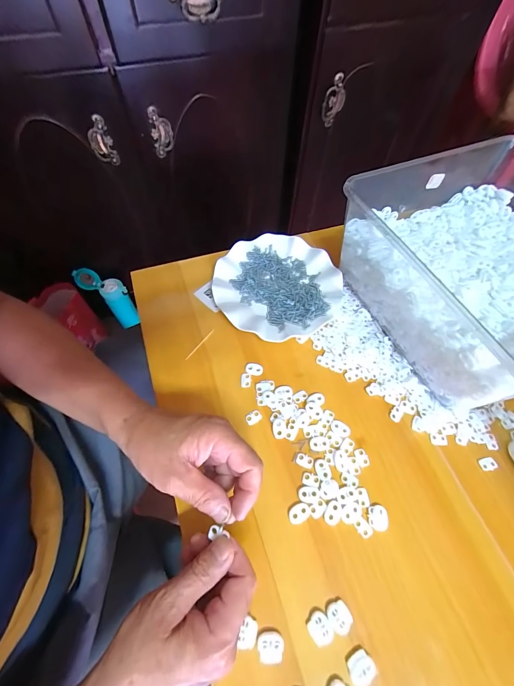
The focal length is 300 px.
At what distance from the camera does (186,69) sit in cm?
52.1

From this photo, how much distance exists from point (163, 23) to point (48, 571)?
2.377 feet

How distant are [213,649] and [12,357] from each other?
304 mm

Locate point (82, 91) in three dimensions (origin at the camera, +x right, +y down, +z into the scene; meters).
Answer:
(-0.294, -0.424, 0.513)

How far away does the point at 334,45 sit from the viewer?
54.8 centimetres

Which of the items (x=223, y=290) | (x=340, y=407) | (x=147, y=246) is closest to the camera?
(x=340, y=407)

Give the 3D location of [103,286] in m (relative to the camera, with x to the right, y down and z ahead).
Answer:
(-0.409, -0.151, 0.811)

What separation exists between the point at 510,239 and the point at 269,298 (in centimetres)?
35.3

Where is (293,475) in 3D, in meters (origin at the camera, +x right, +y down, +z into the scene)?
(0.040, 0.146, 0.334)

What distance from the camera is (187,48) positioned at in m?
0.508

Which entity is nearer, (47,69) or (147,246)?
(47,69)

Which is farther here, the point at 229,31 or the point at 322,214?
the point at 322,214

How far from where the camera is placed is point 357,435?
1.174ft

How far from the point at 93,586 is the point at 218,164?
730 millimetres

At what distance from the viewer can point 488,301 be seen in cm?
40.9

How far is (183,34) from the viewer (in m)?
0.487

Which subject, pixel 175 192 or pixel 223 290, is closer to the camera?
pixel 223 290

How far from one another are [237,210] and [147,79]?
29.8 centimetres

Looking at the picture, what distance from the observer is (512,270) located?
414mm

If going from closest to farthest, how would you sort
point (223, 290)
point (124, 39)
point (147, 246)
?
point (223, 290) → point (124, 39) → point (147, 246)

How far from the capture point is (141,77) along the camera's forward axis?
51.1cm

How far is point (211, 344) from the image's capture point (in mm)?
410

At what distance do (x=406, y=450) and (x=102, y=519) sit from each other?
14.26 inches
